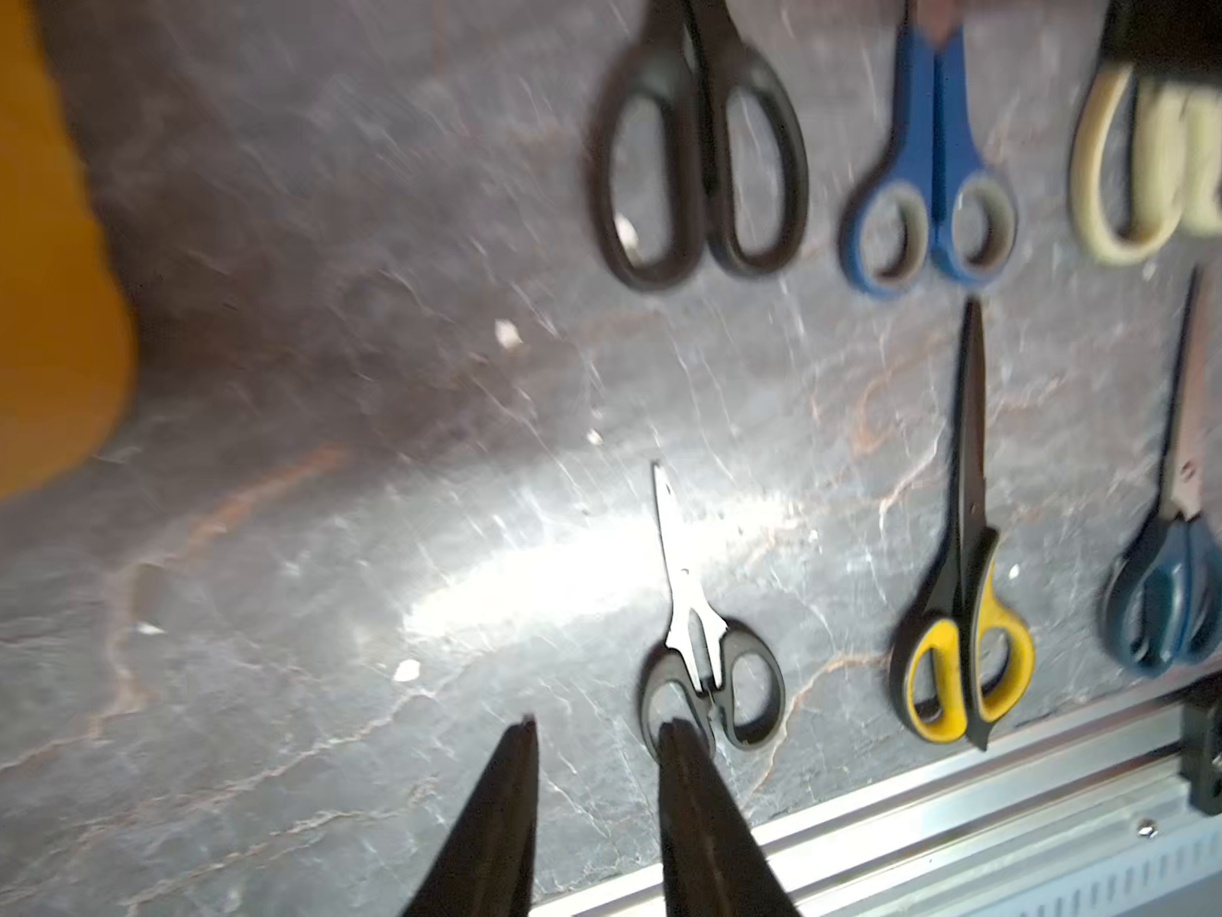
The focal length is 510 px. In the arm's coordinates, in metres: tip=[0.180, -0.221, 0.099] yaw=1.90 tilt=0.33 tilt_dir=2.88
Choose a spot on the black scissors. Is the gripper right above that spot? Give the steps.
Black scissors: pixel (688, 93)
Going straight down, the gripper lands at: (551, 552)
Error right in the image ≈ 0.043 m
Error up in the image ≈ 0.136 m
Image right, in the arm's axes = (cos(yaw), sin(yaw)) = (cos(1.90), sin(1.90)) = (-0.323, 0.946)
Image up, in the arm's axes = (-sin(yaw), cos(yaw)) = (-0.946, -0.323)
Move = error right · image right + error up · image up = 0.043 · (-0.323, 0.946) + 0.136 · (-0.946, -0.323) = (-0.143, -0.003) m
Target = tip + move = (0.180, -0.221) + (-0.143, -0.003) = (0.037, -0.224) m
Length of the move = √((-0.143)² + (-0.003)²) = 0.143 m
Lined up (within 0.02 m)? 0.143 ≥ 0.02, so no
